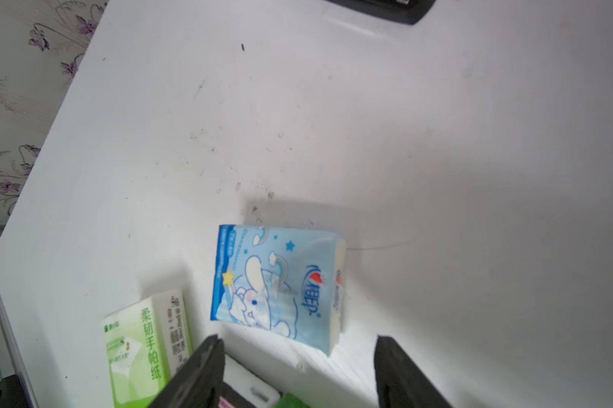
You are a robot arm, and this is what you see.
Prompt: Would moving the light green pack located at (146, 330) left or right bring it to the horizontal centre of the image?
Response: Right

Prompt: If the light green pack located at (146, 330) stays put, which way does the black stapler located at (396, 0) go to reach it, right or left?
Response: Left

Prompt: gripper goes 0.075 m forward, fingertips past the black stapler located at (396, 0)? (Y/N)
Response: N

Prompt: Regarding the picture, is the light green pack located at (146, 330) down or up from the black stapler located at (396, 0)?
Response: Down

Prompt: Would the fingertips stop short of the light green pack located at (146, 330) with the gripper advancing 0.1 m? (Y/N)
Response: N

